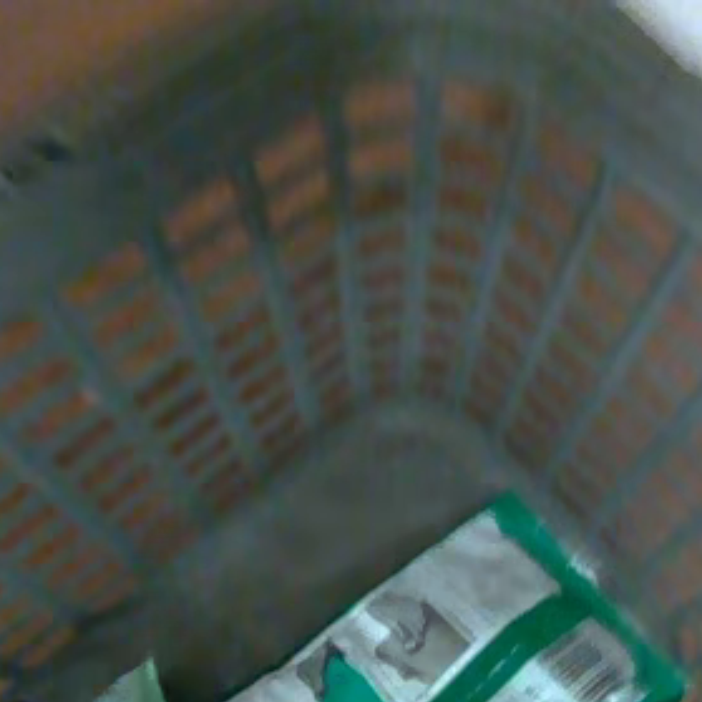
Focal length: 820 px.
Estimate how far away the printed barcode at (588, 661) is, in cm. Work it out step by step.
Actual span ≈ 3.3 cm
Opposite edges: (567, 634), (611, 692)
Span in the image = √((611 - 567)² + (692 - 634)²) = 73 px
Depth = focal length · actual span / span in the image = 820 · 3.3 / 73 = 37.1 cm
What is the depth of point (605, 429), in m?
0.341
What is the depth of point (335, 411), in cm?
41.9
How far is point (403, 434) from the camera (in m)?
0.456
